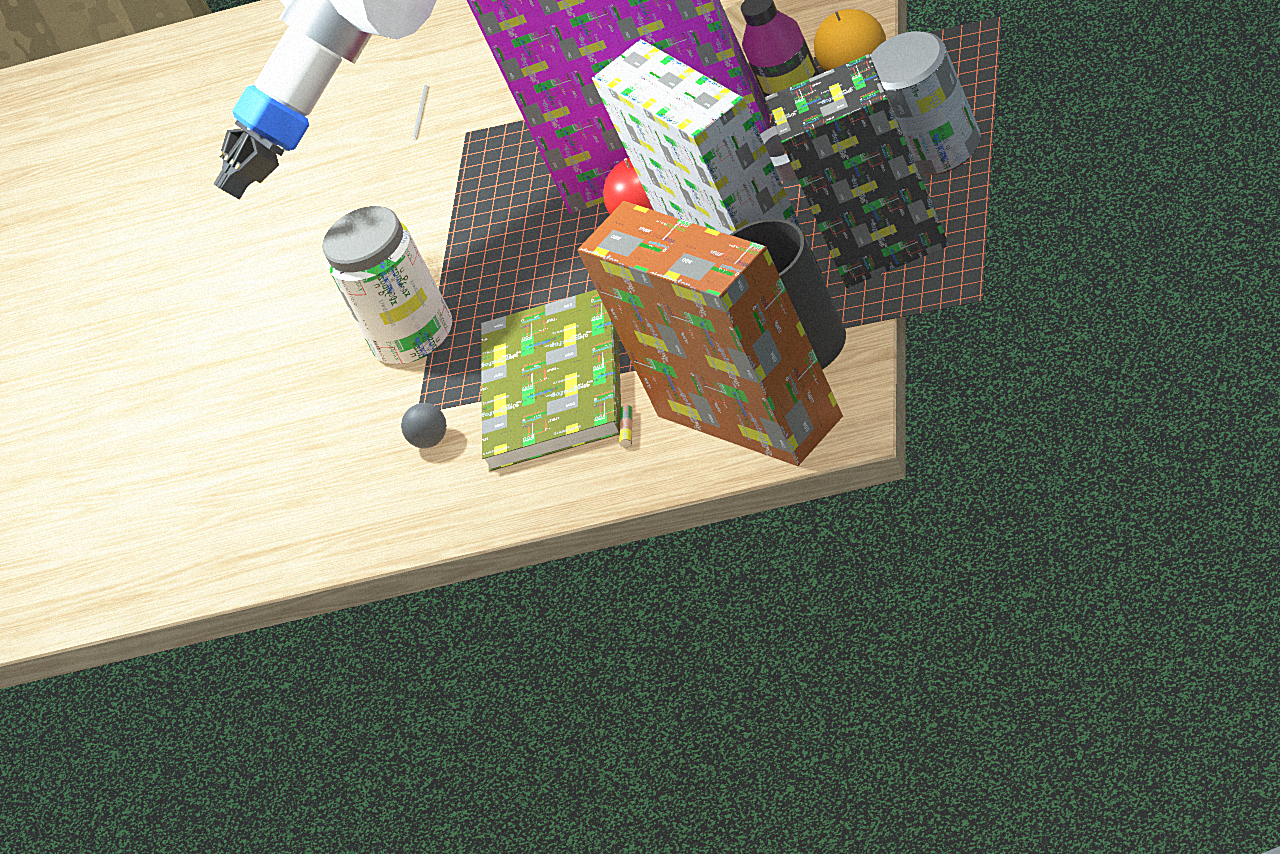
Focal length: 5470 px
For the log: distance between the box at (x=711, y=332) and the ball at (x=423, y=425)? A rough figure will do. ~0.3 metres
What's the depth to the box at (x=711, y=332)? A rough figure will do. Depth: 4.5 metres.
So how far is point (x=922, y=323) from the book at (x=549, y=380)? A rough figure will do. roughly 1.2 metres
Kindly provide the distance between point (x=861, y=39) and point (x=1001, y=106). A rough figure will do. It's about 1.3 metres.
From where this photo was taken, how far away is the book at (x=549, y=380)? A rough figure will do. It's roughly 4.7 metres from the lens.
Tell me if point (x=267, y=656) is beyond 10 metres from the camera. no
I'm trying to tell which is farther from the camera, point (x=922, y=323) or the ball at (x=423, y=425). Point (x=922, y=323) lies farther out.
